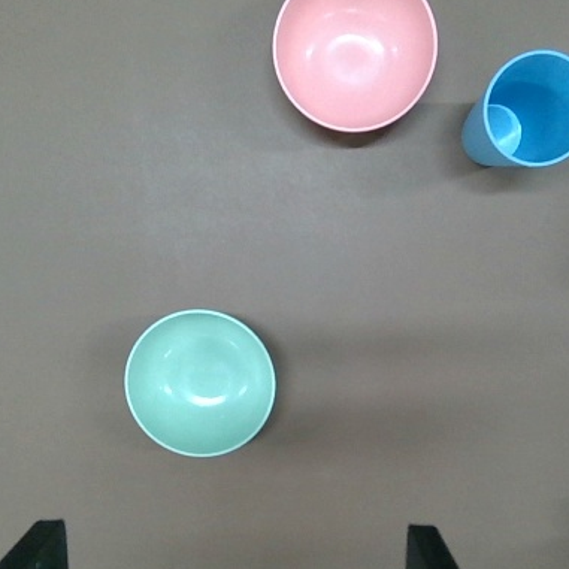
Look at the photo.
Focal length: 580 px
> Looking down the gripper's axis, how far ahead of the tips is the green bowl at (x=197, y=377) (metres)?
roughly 0.397 m
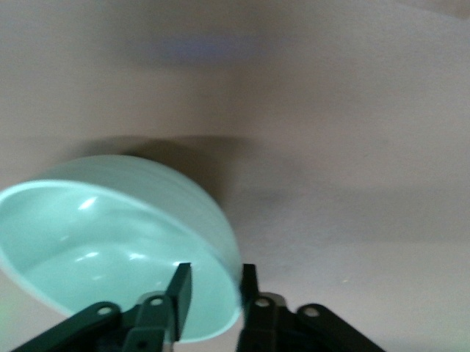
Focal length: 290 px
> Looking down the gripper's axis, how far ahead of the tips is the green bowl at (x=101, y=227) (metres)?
roughly 0.028 m
